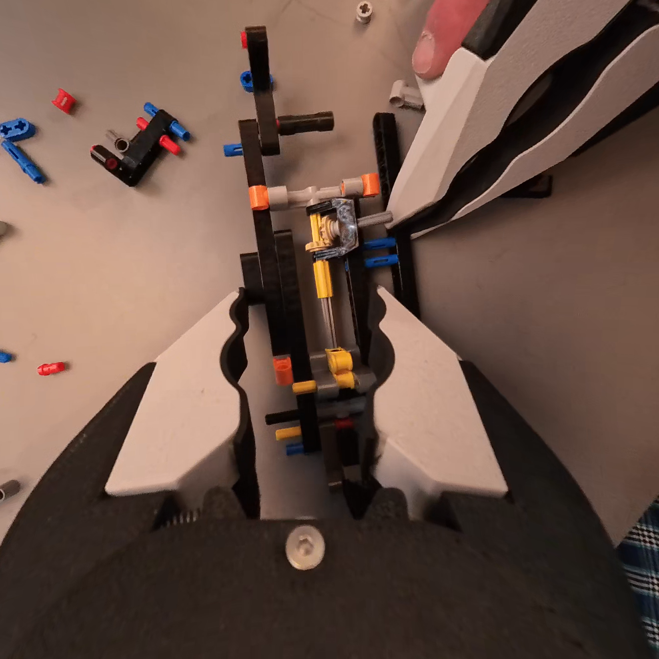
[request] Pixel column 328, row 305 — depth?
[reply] 14.7 cm.
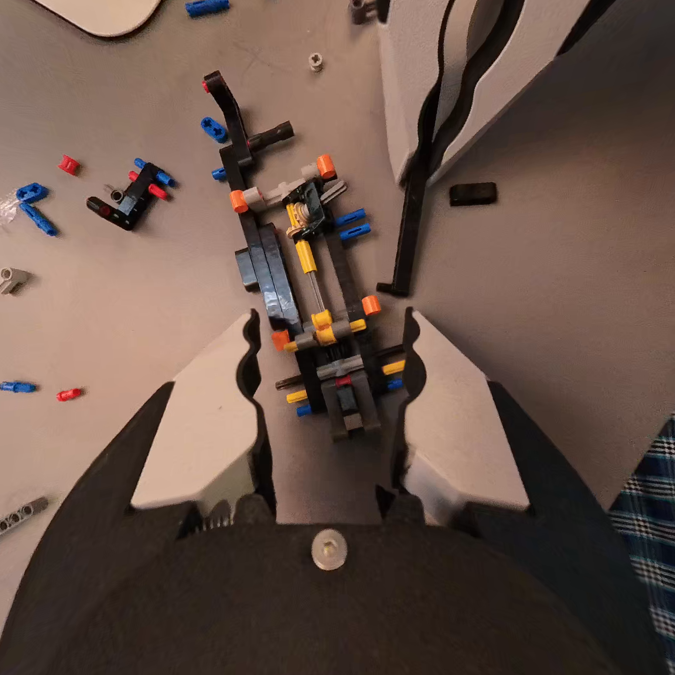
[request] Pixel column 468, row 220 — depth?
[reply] 16.1 cm.
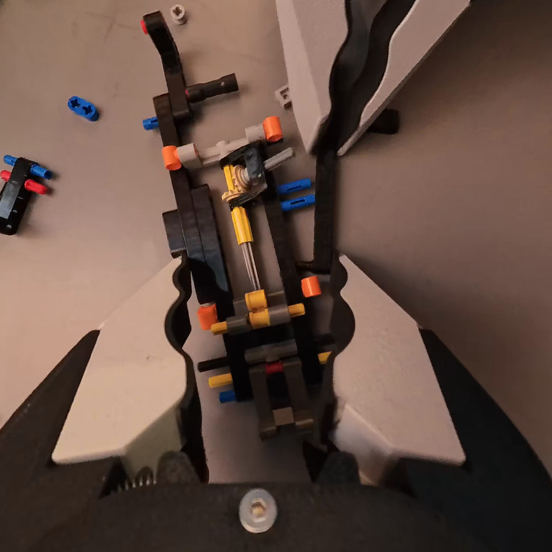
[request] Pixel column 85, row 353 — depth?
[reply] 7.9 cm.
